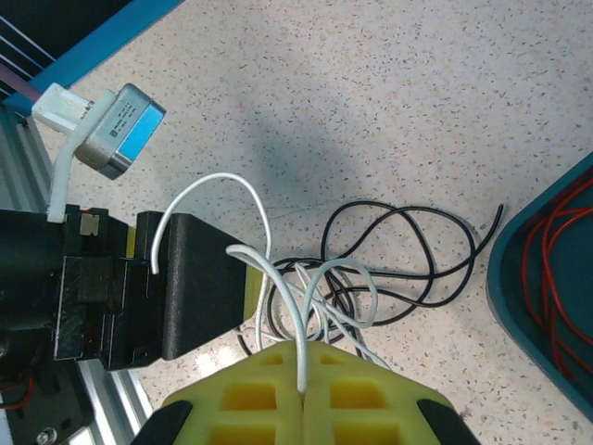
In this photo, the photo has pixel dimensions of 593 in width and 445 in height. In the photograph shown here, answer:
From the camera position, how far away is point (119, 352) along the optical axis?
0.14 m

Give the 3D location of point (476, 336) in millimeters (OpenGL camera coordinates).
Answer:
(124, -76, -250)

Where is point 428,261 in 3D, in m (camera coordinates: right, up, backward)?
(0.097, -0.026, -0.269)

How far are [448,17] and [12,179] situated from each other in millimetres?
477

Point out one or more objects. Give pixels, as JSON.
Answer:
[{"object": "white cable", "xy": [301, 344]}, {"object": "teal tray", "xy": [505, 279]}]

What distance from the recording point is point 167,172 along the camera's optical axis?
35.1 centimetres

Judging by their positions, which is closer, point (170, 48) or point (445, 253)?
point (445, 253)

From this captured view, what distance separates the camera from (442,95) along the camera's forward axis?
0.996 feet

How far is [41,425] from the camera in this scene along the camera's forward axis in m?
0.30

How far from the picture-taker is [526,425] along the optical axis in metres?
0.23

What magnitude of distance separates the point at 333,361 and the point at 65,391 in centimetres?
32.5

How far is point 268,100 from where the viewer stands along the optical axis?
345mm

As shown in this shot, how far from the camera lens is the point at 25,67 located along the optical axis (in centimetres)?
44.3

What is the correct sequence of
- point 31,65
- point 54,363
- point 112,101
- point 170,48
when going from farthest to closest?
point 31,65 > point 170,48 > point 54,363 > point 112,101

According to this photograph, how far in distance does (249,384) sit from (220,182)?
0.913ft

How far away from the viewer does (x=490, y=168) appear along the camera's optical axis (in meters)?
0.28

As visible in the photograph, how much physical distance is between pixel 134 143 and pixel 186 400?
0.15 metres

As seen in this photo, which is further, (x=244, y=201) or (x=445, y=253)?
(x=244, y=201)
